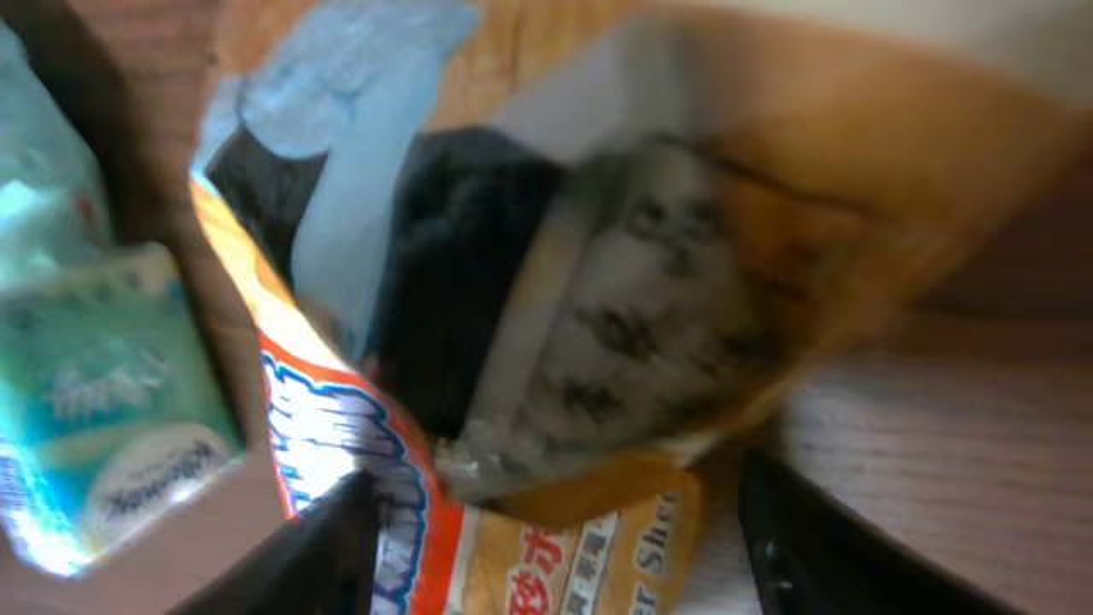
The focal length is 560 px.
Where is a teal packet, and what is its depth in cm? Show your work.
Location: (120, 434)
Edges: (46, 281), (141, 530)
Size in pixels = √((141 - 46)² + (530 - 281)²) = 267 px
True size ≈ 7.1 cm
Depth = focal length · true size / size in pixels = 560 · 7.1 / 267 = 14.9 cm
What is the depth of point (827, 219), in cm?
9.2
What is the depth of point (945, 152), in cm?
8.5
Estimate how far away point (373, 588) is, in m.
0.102
